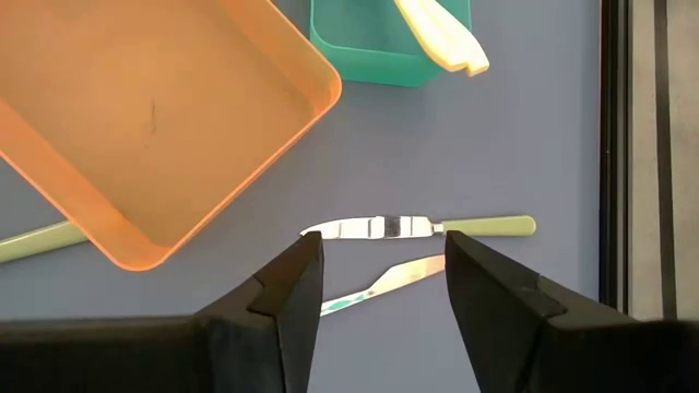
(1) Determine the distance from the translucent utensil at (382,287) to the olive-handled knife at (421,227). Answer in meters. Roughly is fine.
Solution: 0.06
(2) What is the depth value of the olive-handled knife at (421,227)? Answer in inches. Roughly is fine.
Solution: 13
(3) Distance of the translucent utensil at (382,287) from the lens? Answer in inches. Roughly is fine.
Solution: 12
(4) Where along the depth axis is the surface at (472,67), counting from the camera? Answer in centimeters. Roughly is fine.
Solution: 25
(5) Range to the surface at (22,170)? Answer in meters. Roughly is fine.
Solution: 0.20
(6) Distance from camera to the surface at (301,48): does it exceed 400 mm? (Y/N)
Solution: N.
